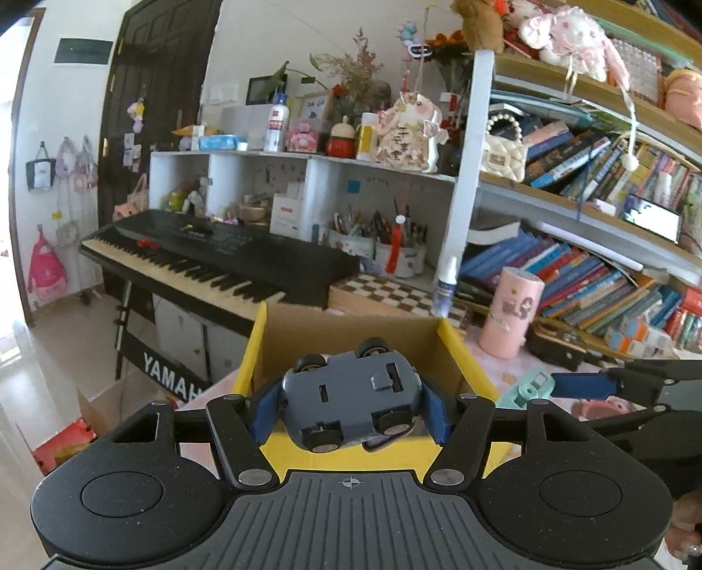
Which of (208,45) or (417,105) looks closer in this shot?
(417,105)

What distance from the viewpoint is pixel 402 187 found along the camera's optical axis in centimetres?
96.7

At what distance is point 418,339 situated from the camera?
429 mm

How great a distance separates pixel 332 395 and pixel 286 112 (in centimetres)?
95.4

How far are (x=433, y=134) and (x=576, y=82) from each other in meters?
0.367

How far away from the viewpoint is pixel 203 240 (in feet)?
2.787

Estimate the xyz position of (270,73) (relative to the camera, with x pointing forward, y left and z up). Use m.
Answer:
(1.007, 0.319, 0.878)

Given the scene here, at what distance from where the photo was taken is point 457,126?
642 millimetres

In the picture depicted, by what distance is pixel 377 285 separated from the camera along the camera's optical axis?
2.335 ft

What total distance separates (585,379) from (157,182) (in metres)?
1.466

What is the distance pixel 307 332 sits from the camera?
412 millimetres

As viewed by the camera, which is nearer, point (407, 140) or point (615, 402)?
point (615, 402)

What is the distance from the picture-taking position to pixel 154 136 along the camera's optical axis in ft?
4.427

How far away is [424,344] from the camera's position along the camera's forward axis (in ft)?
1.416

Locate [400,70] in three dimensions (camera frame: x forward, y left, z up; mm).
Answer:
(802, -143, 700)

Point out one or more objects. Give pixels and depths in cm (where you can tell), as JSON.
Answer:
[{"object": "yellow box", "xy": [257, 342]}, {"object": "grey toy car", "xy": [351, 401], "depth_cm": 12.4}]

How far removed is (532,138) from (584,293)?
387 mm

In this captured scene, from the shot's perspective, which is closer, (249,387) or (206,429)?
(206,429)
